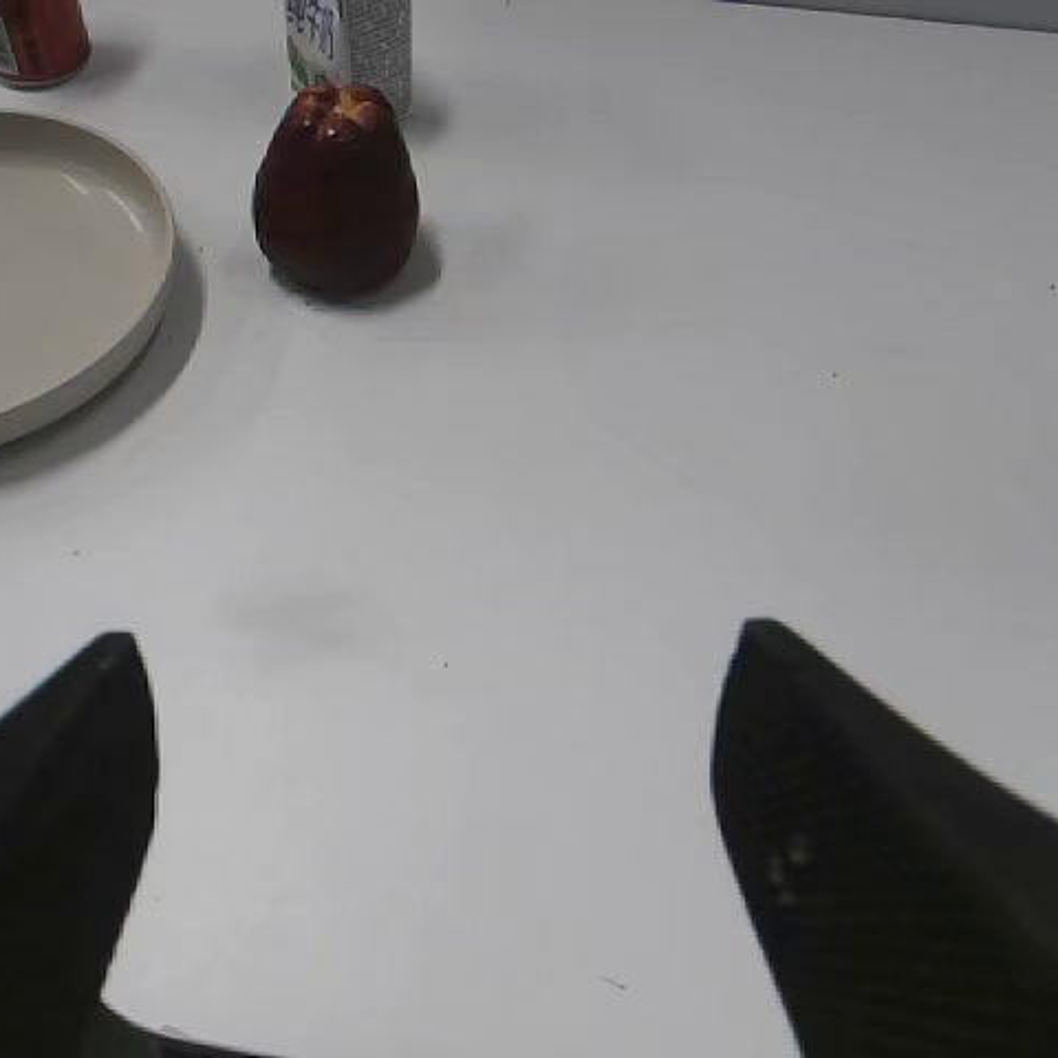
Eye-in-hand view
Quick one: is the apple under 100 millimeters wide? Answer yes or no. Yes.
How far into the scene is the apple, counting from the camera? It's 444 millimeters away.
